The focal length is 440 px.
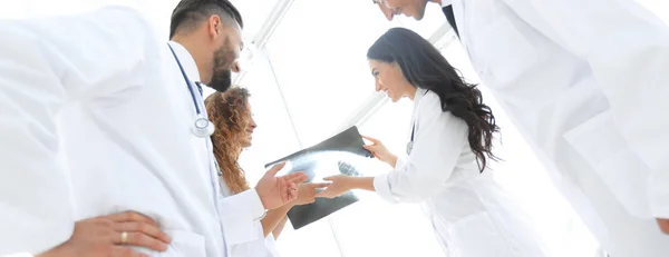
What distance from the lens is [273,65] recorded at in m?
3.52

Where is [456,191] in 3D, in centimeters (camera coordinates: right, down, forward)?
(39, 20, 141)

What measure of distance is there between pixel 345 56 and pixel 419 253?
4.46ft

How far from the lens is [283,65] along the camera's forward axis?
3521mm

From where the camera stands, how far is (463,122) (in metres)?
1.44

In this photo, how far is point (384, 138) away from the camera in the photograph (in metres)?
2.57

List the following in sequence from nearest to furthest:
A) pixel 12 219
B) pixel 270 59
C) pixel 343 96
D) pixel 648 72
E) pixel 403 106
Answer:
pixel 12 219
pixel 648 72
pixel 403 106
pixel 343 96
pixel 270 59

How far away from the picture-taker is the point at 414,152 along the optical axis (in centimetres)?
143

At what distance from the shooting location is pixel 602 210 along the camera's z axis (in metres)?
0.87

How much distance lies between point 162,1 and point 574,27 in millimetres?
2771

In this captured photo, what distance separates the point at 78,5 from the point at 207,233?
98.7 inches

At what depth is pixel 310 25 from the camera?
3.24 m

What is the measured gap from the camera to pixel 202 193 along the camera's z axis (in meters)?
0.84

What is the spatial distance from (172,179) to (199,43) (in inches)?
25.0

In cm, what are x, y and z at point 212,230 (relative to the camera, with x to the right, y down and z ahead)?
(-23, 19, 82)

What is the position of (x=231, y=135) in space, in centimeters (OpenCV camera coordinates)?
(-42, 3, 181)

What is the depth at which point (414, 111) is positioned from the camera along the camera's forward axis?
1581 millimetres

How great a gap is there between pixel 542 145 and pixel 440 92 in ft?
1.91

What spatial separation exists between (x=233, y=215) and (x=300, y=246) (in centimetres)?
201

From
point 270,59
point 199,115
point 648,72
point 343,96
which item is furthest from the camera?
point 270,59

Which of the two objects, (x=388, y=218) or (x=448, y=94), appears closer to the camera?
(x=448, y=94)

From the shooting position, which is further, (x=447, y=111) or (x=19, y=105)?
(x=447, y=111)

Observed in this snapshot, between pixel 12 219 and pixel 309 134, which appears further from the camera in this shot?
pixel 309 134
